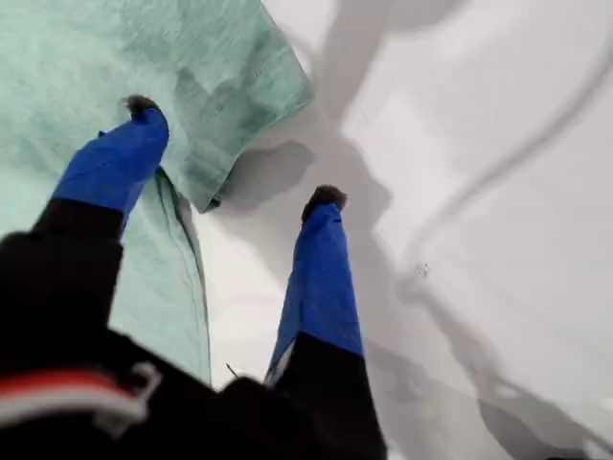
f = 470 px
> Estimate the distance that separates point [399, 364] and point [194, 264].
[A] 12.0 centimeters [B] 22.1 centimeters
[A]
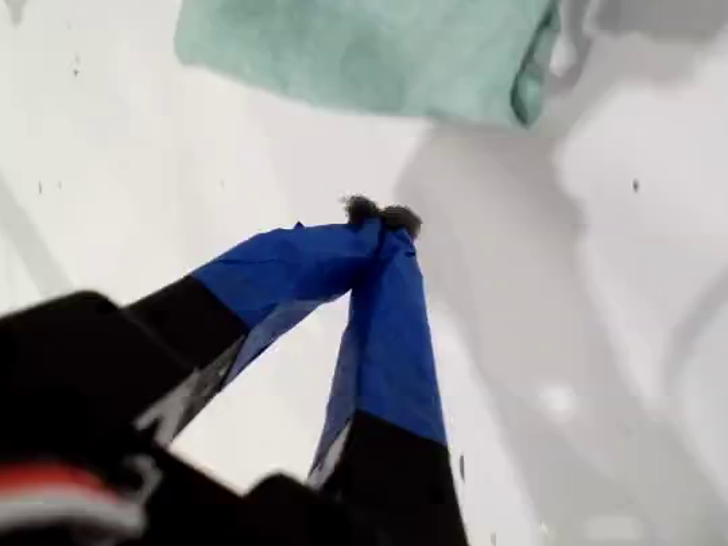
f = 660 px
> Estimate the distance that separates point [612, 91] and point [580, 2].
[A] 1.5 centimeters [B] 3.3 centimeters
[B]
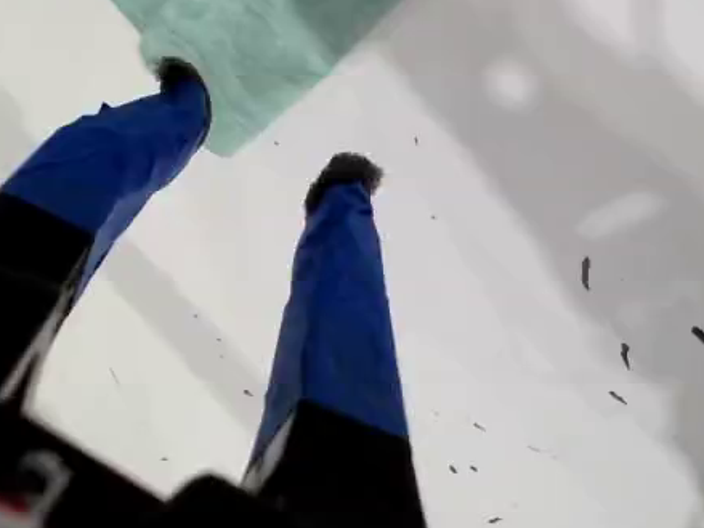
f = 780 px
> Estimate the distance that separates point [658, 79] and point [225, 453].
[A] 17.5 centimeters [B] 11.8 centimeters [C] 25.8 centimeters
[C]
